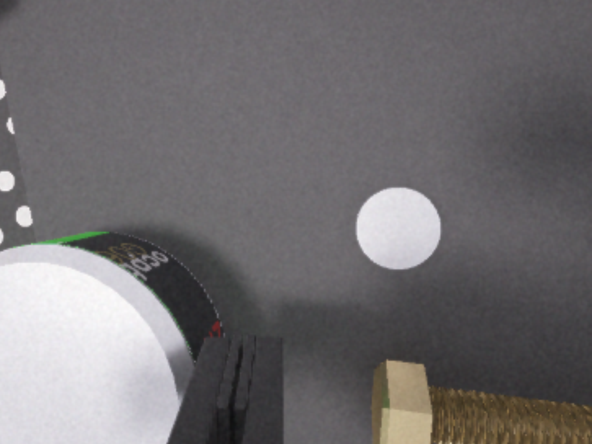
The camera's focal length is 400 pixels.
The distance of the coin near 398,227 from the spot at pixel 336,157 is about 1.1 inches.
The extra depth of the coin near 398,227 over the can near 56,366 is 0.8 inches.
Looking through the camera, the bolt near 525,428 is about 4.3 inches away.
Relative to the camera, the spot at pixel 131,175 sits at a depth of 5.2 inches.
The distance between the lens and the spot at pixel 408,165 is 4.9 inches.
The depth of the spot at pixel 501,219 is 4.8 inches.
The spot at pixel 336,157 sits 4.9 inches from the camera.
